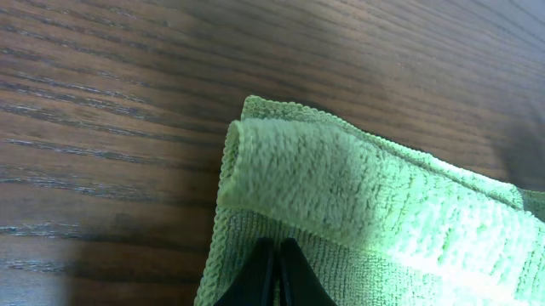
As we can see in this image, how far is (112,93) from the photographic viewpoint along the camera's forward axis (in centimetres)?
8.8

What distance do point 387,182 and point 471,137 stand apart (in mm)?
98

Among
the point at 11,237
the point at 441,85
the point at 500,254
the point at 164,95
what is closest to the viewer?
the point at 11,237

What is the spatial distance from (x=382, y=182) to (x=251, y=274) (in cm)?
6.2

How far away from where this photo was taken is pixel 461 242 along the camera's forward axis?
116 mm

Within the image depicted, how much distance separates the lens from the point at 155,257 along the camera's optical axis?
8.6 cm

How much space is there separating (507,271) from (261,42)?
151 millimetres

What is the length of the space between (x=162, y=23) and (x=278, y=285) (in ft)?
0.322

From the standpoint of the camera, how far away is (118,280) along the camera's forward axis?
0.264 ft

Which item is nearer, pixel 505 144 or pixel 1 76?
pixel 1 76

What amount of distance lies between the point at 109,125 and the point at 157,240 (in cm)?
3.9

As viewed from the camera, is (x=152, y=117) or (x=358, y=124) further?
(x=358, y=124)

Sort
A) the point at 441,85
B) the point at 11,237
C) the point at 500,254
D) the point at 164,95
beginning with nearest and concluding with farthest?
the point at 11,237 < the point at 164,95 < the point at 500,254 < the point at 441,85

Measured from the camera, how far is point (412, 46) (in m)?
0.156

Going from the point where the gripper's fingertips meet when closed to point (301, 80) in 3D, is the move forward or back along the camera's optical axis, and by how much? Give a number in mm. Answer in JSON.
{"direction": "forward", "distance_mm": 25}

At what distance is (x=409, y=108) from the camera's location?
145mm

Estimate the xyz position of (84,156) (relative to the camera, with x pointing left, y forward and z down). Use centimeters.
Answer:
(5.7, 8.2, 0.1)

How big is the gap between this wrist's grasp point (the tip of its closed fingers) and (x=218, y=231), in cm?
2.0

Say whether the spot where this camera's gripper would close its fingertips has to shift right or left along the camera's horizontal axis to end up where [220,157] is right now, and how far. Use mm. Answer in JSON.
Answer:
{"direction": "left", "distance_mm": 18}

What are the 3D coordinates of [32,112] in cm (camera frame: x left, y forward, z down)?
(7.0, 7.9, -1.2)

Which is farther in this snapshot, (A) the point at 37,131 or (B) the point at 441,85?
(B) the point at 441,85

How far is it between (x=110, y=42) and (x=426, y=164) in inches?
5.66

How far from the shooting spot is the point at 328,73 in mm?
127

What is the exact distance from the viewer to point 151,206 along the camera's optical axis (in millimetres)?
87

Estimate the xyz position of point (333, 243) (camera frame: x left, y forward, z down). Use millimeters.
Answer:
(-22, 104, 34)

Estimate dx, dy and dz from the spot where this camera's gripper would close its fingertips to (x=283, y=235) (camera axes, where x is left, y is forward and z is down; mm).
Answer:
(-4, 2, -5)

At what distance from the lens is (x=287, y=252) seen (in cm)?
8.0
